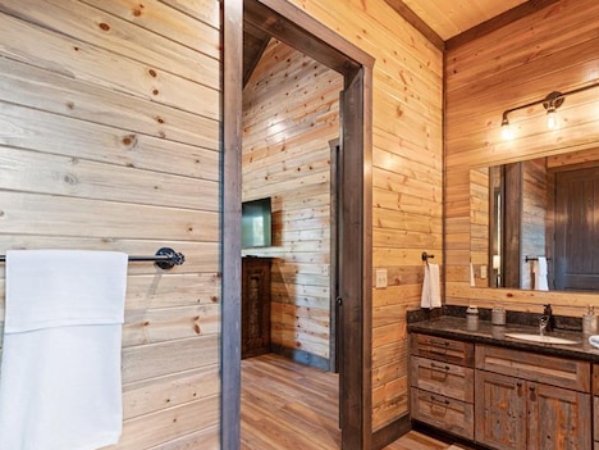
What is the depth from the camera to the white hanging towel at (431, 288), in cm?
267.8
